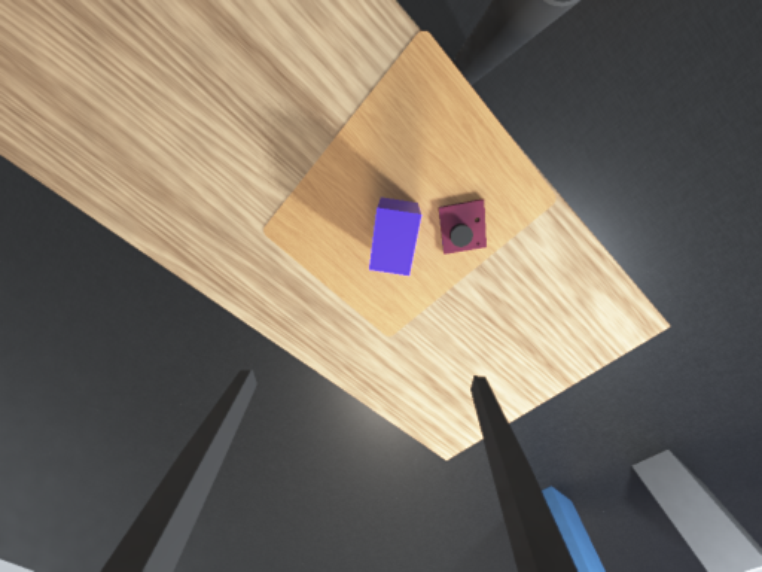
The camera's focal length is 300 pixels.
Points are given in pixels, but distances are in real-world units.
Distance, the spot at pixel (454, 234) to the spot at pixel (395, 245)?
114 mm.

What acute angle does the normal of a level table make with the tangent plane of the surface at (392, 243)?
90°.

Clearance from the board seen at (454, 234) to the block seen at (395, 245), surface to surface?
33 mm.

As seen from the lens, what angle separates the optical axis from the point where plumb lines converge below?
26°.

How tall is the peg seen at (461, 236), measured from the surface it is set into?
14 mm.

